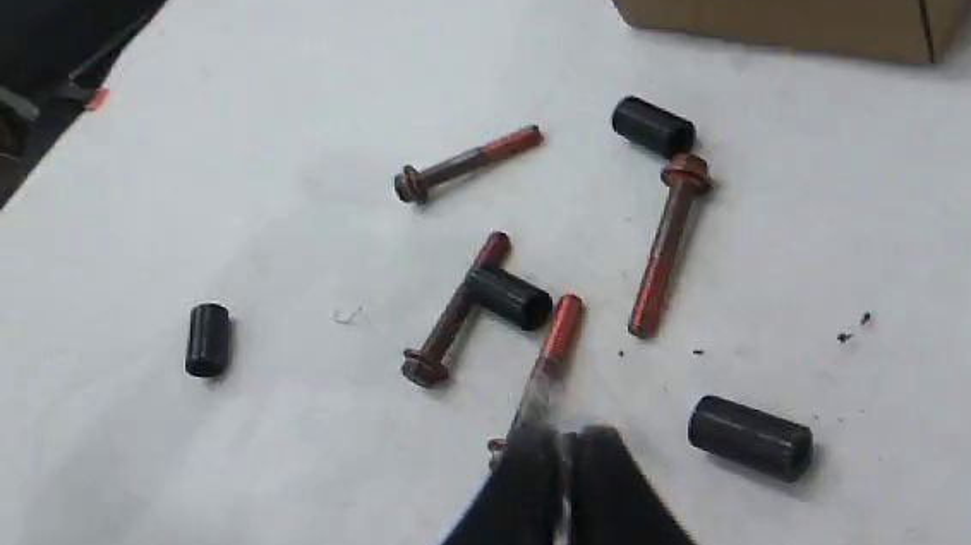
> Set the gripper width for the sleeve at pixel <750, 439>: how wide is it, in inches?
About 0.7 inches.
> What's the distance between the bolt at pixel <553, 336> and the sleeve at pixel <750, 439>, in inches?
About 3.7 inches.
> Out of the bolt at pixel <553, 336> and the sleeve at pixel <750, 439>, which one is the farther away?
The bolt.
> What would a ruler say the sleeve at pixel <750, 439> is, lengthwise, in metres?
About 0.038 metres.
